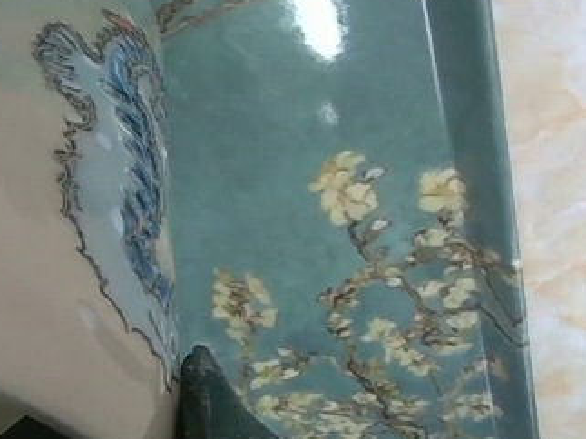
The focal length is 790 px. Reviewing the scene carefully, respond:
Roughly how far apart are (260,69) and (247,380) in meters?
0.122

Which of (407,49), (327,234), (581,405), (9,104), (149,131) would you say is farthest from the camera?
(581,405)

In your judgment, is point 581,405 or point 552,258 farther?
point 581,405

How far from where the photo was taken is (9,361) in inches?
3.33

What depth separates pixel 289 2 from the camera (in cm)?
20.9

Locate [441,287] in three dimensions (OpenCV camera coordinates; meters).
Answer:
(0.047, 0.023, 0.272)

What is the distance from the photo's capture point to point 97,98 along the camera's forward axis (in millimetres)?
132

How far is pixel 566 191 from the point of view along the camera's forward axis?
26.1 centimetres

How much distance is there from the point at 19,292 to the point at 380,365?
0.214 m

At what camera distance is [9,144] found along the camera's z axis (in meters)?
0.108

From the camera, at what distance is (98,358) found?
9.6 centimetres

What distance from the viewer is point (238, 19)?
0.687 feet

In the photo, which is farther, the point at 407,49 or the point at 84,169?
the point at 407,49

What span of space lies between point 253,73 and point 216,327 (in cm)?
9.5

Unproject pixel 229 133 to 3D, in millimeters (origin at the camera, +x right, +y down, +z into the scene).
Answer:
(-19, -25, 229)

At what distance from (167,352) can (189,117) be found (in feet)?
0.392

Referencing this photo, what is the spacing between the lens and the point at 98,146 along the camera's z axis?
12.3 centimetres

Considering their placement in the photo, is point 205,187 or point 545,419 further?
point 545,419

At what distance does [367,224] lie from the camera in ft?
0.831

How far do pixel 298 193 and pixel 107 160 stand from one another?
0.408 feet

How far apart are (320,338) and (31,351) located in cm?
19.8

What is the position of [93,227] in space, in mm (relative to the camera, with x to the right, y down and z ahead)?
(-28, 1, 109)

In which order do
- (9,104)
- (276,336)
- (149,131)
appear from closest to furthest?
(9,104) → (149,131) → (276,336)
